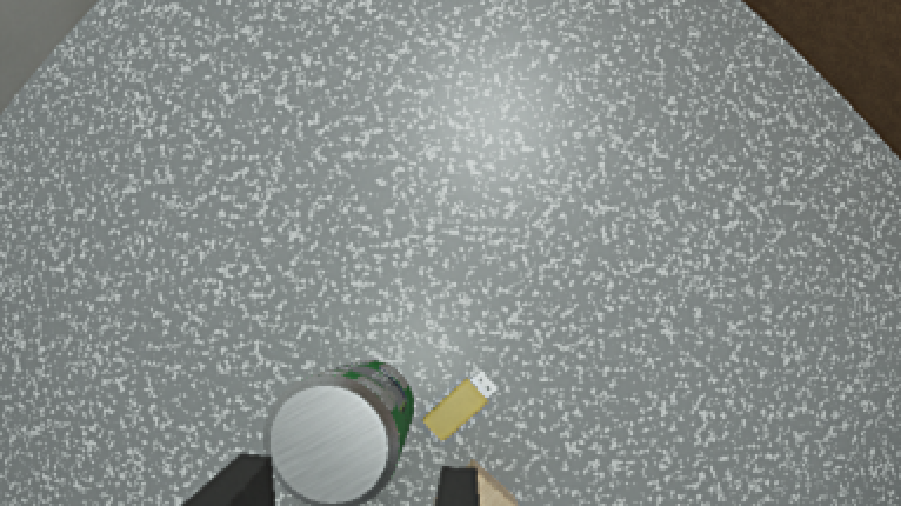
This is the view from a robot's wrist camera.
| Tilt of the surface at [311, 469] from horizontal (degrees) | 0° |
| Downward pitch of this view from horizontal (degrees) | 83° |
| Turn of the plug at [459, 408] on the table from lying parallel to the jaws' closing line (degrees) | 43° |
